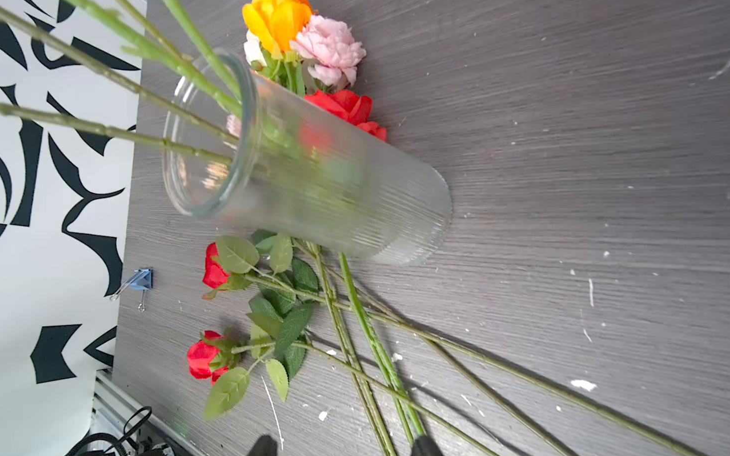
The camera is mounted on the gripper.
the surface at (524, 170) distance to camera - 0.260 metres.
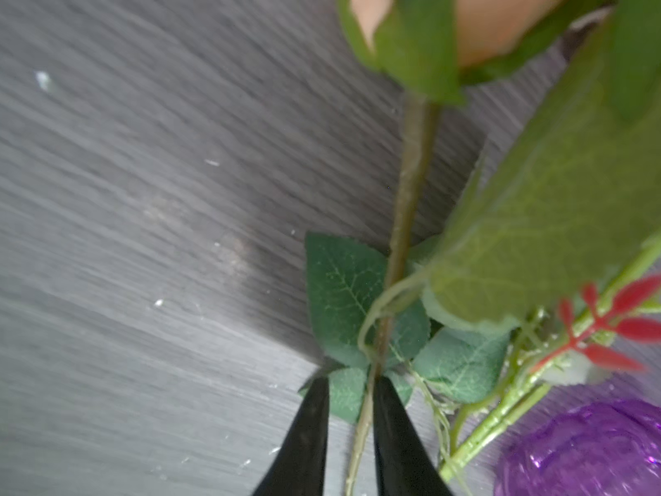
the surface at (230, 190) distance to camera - 0.077 metres.
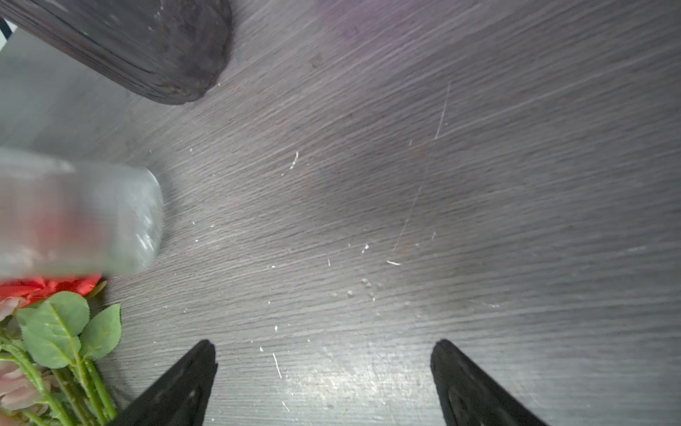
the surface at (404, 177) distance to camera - 0.135 metres.
